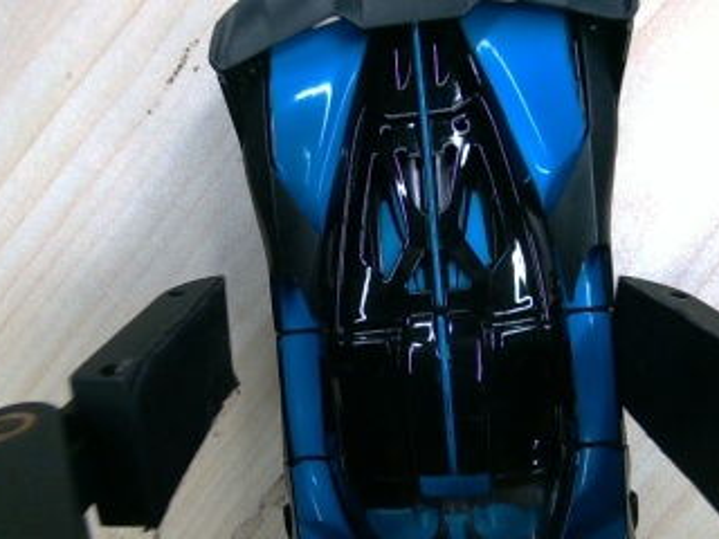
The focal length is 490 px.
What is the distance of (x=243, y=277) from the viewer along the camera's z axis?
4.73 inches

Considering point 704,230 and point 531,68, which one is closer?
point 531,68

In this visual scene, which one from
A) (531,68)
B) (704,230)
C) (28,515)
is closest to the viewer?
(28,515)

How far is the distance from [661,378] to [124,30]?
0.449ft

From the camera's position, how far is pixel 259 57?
0.240 feet

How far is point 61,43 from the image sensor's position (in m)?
0.122

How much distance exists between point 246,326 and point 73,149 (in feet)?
0.204

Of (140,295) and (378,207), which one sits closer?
(378,207)

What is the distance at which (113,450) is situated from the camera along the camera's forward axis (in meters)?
0.062

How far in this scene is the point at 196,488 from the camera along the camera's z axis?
0.125m

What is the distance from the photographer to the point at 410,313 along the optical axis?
7.3cm

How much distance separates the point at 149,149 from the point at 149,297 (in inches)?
1.44

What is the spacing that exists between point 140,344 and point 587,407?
66mm

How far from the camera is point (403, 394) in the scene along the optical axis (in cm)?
7.2

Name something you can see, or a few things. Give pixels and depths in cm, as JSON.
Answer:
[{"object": "toy car", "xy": [437, 279], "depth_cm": 7.3}]

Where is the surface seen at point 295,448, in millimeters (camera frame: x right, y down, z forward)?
(-10, 28, 77)

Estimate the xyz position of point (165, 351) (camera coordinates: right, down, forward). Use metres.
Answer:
(-0.027, 0.012, 0.069)

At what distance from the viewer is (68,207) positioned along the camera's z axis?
0.125 m
